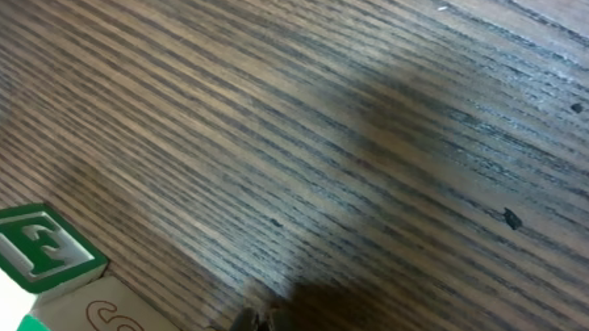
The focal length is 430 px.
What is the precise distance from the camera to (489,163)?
97 mm

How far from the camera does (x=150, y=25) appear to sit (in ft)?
0.37

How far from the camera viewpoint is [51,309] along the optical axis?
97 mm

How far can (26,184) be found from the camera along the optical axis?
0.415ft

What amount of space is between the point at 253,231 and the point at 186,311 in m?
0.03

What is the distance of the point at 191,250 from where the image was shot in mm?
115

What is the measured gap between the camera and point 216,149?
0.11m

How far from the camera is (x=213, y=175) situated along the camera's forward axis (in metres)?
0.11

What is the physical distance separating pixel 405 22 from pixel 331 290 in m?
0.07

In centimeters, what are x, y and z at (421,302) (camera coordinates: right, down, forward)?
(3.0, 3.2, 10.2)

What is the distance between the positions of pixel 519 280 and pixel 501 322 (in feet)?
0.03

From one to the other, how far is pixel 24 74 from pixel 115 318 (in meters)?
0.08

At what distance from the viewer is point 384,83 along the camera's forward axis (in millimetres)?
101

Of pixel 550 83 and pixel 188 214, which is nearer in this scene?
pixel 550 83

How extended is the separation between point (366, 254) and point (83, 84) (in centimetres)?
9.2

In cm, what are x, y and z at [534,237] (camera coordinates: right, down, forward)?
(5.2, 1.6, 9.6)

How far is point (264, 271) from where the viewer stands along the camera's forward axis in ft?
0.36

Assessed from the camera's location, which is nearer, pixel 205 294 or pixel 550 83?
pixel 550 83

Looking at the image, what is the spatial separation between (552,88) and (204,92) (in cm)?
8.0

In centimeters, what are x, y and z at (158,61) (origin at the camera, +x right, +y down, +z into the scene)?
(-3.7, -2.8, 11.4)
